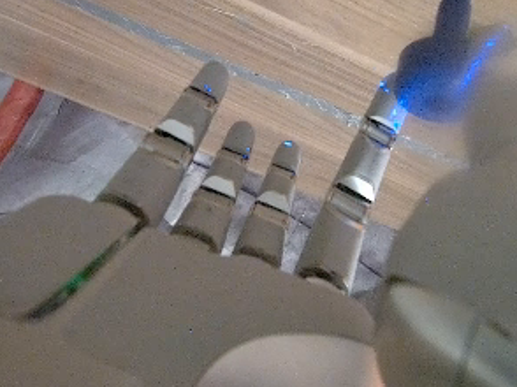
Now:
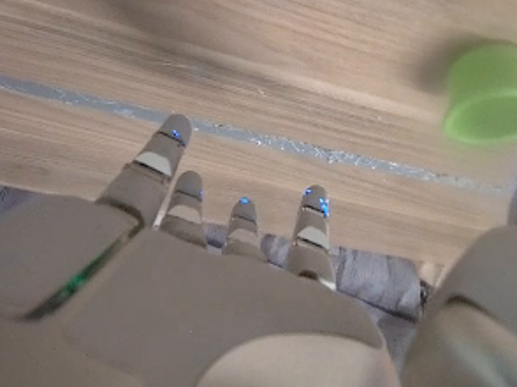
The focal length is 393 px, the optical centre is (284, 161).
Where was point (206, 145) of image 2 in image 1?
[242, 90]
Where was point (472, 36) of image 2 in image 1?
[483, 27]
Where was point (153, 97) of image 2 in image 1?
[202, 38]
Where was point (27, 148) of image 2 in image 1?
[89, 66]
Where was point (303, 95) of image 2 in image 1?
[330, 58]
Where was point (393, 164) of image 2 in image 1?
[405, 137]
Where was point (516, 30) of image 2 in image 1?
out of view
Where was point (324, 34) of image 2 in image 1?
[353, 5]
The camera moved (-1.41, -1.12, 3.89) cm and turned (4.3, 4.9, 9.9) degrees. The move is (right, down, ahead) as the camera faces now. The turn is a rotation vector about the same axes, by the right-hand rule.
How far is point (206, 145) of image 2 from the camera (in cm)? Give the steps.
In image 1: (242, 90)
Lens distortion: small, but non-square pixels can throw off triangulation
Depth ≈ 33.1 cm
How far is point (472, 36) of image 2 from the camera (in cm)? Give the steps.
In image 1: (483, 27)
Lens distortion: small, but non-square pixels can throw off triangulation
Depth ≈ 20.0 cm
